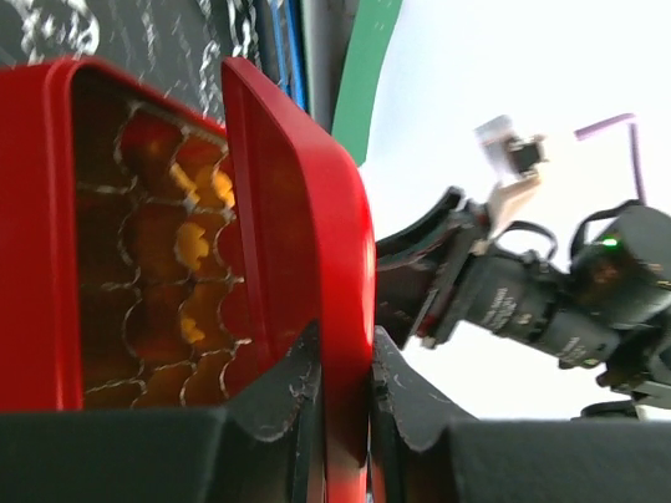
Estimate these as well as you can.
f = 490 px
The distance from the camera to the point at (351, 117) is 678 mm.
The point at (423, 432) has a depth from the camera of 69 mm.
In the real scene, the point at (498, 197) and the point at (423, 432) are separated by 254 mm, point to point.
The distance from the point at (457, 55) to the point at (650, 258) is 641 mm.
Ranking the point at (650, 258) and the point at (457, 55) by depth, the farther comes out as the point at (457, 55).
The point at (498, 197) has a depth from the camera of 299 mm.
